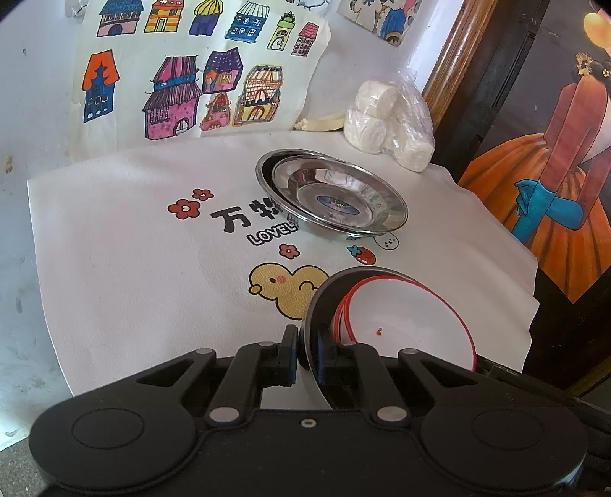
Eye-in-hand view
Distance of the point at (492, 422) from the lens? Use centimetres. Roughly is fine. 5
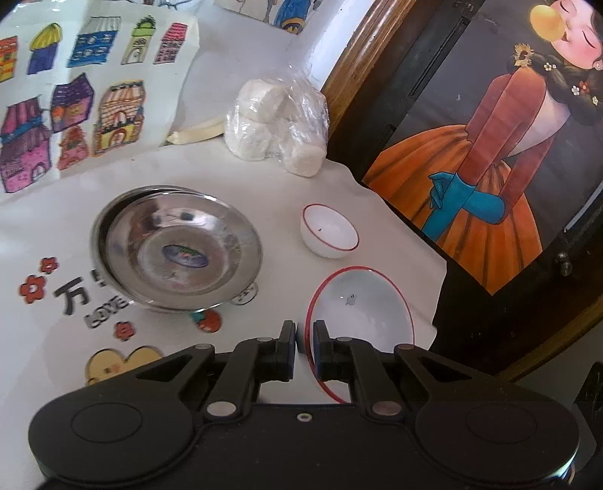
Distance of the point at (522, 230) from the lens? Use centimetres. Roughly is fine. 66
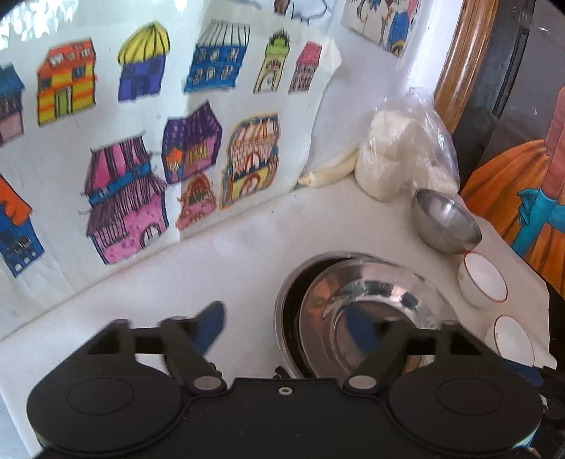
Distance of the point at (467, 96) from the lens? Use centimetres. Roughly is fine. 40
